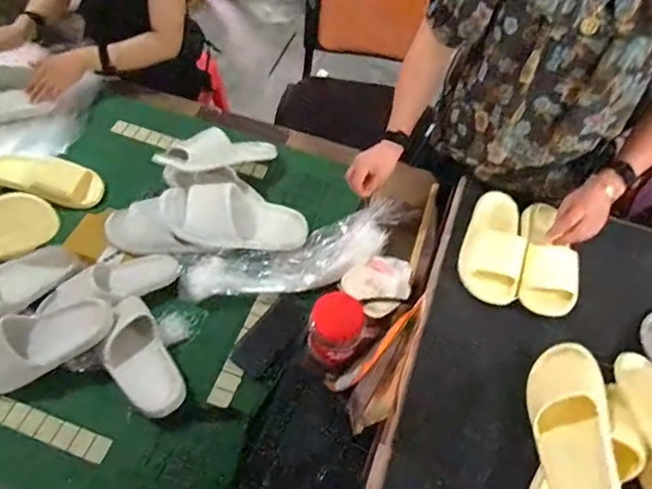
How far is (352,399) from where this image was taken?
839mm

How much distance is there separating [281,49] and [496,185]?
1735mm

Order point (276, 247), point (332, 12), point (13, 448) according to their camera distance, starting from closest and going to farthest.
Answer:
point (13, 448) → point (276, 247) → point (332, 12)

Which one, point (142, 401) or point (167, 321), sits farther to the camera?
point (167, 321)

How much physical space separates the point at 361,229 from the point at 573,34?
1.630 feet

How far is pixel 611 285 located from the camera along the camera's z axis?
91.8cm

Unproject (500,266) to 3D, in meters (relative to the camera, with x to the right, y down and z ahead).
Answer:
(0.312, 0.039, 0.920)

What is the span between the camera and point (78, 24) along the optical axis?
4.517ft

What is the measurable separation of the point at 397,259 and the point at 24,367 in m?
0.697

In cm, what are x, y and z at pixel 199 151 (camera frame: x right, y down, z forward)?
(-25.7, -18.8, 103.0)

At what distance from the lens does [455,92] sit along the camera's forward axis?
3.428 ft

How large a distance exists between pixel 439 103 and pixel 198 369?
73.6 centimetres

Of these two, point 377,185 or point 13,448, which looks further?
point 377,185

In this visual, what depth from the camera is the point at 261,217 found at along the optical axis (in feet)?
3.302

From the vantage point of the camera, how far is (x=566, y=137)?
89.9 centimetres

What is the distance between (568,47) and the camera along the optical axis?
32.33 inches

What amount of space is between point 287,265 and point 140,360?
31.9 centimetres

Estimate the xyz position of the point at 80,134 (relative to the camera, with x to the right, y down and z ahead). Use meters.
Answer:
(-0.568, -0.253, 1.174)

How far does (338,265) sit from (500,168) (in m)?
0.366

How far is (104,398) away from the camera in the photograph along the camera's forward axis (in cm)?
83.6

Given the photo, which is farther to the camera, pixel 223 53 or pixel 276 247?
pixel 223 53

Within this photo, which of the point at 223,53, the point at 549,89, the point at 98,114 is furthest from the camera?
the point at 223,53

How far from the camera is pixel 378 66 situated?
7.301 ft
